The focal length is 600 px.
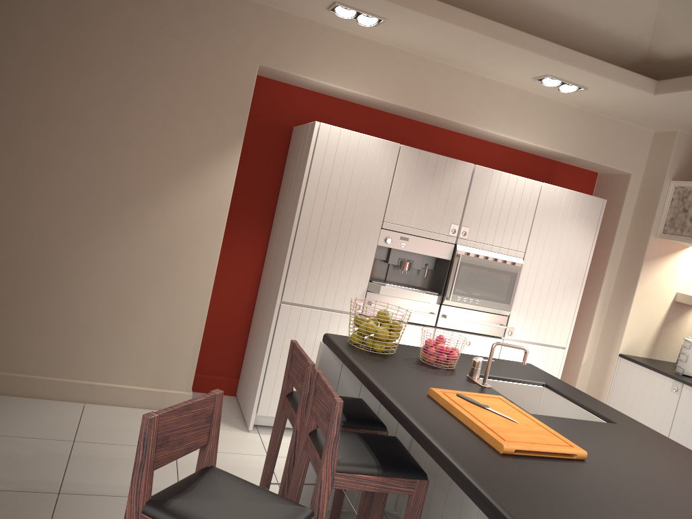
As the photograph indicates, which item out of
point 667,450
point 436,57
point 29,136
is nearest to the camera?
point 667,450

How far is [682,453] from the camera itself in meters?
2.58

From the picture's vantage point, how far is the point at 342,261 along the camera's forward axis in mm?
4340

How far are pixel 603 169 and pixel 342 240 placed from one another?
9.10 ft

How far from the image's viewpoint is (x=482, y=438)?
2201 millimetres

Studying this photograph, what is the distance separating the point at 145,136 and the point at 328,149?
126 centimetres

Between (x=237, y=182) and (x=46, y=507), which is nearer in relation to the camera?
(x=46, y=507)

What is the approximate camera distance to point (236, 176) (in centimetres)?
475

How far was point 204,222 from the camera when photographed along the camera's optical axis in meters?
4.30

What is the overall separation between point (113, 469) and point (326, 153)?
2.40 m

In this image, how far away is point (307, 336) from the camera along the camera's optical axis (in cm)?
435

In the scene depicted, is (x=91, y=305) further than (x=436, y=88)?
No

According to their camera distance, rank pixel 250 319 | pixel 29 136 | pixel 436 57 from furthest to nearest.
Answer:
pixel 250 319, pixel 436 57, pixel 29 136

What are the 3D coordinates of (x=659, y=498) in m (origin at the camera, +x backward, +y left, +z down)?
(-2.00, -1.05, 0.81)

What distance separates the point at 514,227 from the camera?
4.73 m

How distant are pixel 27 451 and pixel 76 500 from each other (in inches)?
22.9

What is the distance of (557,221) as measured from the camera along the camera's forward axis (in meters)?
4.85

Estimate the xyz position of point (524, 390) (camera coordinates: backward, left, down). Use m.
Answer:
(-3.31, -0.99, 0.74)

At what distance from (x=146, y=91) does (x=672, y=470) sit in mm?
3691

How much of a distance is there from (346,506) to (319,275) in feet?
5.11

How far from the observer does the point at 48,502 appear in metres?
2.97

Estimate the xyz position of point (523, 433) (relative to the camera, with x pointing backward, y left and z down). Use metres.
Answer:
(-2.26, -0.67, 0.67)

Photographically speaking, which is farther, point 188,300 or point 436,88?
point 436,88
